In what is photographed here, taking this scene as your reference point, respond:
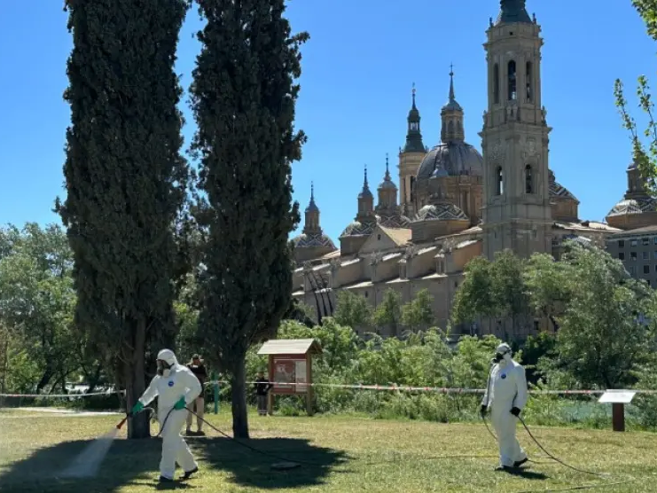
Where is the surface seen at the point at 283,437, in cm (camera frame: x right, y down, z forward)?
(-87, 369, 1892)

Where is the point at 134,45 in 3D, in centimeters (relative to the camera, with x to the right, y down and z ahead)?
(-372, -385, 1871)

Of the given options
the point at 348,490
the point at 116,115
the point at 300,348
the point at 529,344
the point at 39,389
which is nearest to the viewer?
the point at 348,490

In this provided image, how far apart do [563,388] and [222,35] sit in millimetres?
22545

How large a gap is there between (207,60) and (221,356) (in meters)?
5.77

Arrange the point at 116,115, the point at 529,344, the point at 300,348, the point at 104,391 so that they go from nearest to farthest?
the point at 116,115 < the point at 300,348 < the point at 104,391 < the point at 529,344

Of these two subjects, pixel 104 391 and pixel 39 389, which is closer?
pixel 104 391

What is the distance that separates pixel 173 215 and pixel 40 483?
7443 mm

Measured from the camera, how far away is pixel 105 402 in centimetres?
3251

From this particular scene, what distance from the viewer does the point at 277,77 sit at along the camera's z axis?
19322mm

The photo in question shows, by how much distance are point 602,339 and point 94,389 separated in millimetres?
21229

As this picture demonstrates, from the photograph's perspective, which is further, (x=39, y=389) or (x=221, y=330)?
(x=39, y=389)

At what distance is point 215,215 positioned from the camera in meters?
18.8

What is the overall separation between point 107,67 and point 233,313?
17.1 feet

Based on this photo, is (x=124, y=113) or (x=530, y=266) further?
(x=530, y=266)

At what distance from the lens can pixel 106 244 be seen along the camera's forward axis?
18.2m

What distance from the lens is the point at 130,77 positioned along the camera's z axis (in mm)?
18520

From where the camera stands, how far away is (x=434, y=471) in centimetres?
1318

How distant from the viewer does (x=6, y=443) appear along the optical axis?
17953 mm

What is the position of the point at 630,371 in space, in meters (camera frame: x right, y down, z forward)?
(10.95, 4.55, 35.91)

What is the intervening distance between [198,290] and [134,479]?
6.79 meters

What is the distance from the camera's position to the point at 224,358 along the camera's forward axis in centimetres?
1893

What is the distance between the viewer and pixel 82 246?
1838 cm
